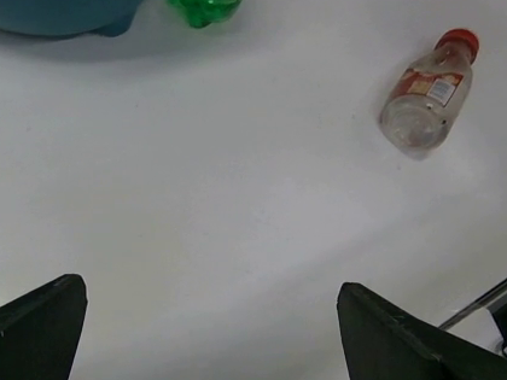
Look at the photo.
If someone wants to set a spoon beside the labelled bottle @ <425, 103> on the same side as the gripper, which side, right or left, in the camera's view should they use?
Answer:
left
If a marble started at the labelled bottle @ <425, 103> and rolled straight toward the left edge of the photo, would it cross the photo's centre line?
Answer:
yes
